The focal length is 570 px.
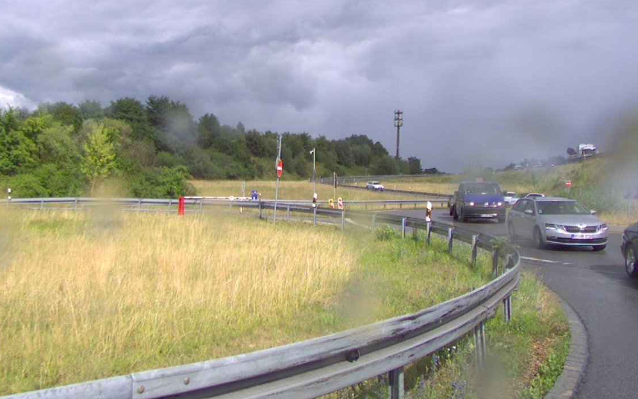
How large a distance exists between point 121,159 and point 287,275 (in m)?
45.9

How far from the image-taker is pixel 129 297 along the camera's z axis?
824 centimetres

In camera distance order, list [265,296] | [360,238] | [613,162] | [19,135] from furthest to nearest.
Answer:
[613,162] > [19,135] > [360,238] > [265,296]

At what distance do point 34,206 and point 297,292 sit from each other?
31160 millimetres

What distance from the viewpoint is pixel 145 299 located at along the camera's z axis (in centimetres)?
848

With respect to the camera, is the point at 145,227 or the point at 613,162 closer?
the point at 145,227

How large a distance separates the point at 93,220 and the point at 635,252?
21.7m

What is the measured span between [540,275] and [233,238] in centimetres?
1129

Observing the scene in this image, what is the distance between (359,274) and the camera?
12.0 meters

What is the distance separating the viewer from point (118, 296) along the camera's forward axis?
8.66 meters

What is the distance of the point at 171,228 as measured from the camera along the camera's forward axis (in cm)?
2277

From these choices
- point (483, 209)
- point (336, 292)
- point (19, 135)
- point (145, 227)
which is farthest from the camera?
point (19, 135)

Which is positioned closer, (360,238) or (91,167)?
(360,238)

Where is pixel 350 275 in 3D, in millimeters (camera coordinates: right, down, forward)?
(552, 1360, 10679)

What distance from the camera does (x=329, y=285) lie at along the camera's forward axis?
9912 millimetres

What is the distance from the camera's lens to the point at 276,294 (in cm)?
897

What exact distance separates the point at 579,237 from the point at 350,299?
32.7 ft

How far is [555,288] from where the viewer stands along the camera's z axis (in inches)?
413

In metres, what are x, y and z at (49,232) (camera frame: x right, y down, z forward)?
(-11.26, 1.32, 22.42)

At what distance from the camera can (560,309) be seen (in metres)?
7.96

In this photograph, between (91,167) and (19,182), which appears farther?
(91,167)

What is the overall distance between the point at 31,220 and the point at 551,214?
22005 mm

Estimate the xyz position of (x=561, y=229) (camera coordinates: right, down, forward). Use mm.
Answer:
(6574, 805, 16616)
